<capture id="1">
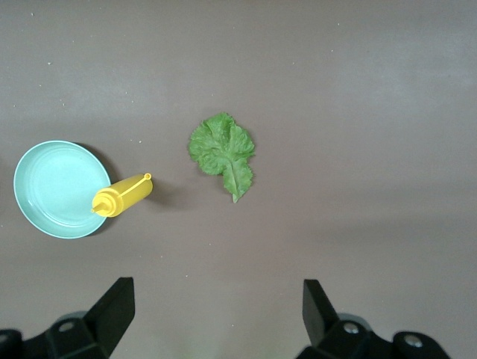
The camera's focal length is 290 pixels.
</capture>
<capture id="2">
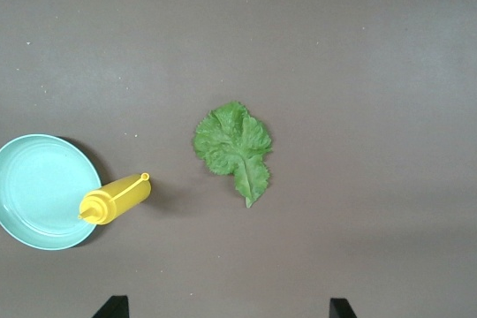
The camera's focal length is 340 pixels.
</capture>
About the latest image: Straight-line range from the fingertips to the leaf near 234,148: 402 millimetres.
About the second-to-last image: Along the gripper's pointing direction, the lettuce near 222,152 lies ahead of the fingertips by 395 millimetres.
